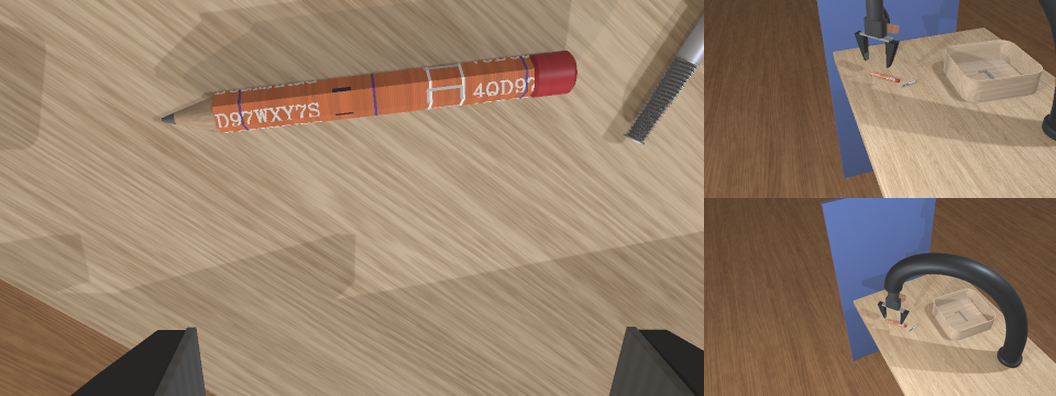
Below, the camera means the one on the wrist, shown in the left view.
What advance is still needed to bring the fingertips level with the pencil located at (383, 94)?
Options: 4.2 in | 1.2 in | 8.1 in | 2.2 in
2.2 in

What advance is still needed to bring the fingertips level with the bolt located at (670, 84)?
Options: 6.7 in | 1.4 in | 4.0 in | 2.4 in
2.4 in

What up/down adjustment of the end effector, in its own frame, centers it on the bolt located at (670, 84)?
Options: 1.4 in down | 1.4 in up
1.4 in up

